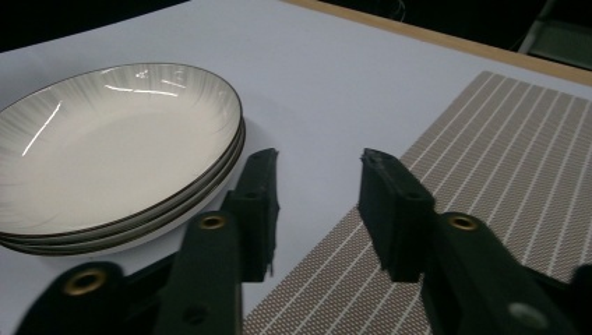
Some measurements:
From where this photo was taken, how far away is the top plate at x=112, y=140? (in metres) Leave out the unit.
0.255
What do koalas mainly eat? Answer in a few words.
Eucalyptus leaves
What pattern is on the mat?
The mat has light stripes running across a brownish-grey woven texture.
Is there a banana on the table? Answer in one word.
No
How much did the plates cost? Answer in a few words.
Can't tell from the photo.
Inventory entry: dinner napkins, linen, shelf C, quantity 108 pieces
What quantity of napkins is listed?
The entry lists 108 pieces.
